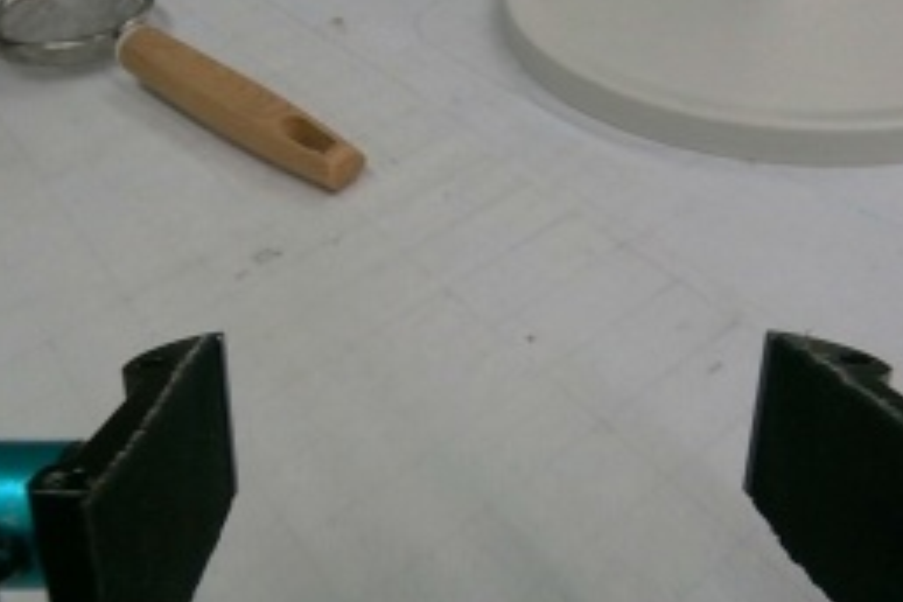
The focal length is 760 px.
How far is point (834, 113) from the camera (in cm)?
22.4
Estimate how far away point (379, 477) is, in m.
0.172
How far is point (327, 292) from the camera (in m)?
0.213
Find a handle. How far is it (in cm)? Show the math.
Location: (225, 99)
Endpoints: (222, 136), (254, 82)
Apparent size = √((254 - 222)² + (136 - 82)²) = 63 px
Physical size ≈ 2.1 cm
Distance from the camera = focal length · physical size / apparent size = 760 · 2.1 / 63 = 25.3 cm
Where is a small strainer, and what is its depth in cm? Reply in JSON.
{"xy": [71, 19], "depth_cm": 34.3}
